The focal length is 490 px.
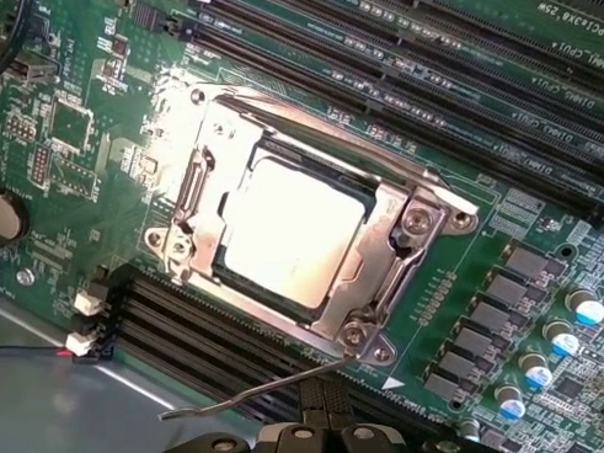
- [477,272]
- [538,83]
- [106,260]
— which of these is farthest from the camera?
[106,260]

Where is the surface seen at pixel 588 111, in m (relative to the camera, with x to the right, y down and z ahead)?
(0.079, -0.032, 0.137)

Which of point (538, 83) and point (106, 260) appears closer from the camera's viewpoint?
point (538, 83)

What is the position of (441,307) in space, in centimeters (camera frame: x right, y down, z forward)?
(4.7, 2.7, 16.5)

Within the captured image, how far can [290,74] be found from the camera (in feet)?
0.50

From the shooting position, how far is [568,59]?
0.431 feet

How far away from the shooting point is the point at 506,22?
0.448ft

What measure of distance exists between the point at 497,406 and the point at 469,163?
0.09 m

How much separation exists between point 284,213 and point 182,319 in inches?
2.59

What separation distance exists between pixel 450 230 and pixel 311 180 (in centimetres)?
4.7

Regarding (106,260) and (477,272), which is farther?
(106,260)

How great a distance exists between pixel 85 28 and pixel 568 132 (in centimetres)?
15.8

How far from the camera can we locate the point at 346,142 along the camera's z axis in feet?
0.51

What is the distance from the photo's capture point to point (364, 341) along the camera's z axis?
170 millimetres

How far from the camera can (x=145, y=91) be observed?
0.17 metres

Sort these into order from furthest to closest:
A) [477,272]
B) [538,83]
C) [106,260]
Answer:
[106,260] → [477,272] → [538,83]

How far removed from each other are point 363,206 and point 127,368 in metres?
0.13

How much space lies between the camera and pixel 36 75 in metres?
0.17

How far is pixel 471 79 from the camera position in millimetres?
140

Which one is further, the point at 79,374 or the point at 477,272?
the point at 79,374

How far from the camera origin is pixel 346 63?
0.15 m

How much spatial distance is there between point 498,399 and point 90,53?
18.6 centimetres

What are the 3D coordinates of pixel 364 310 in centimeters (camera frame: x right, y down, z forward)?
(2.1, 2.9, 16.6)
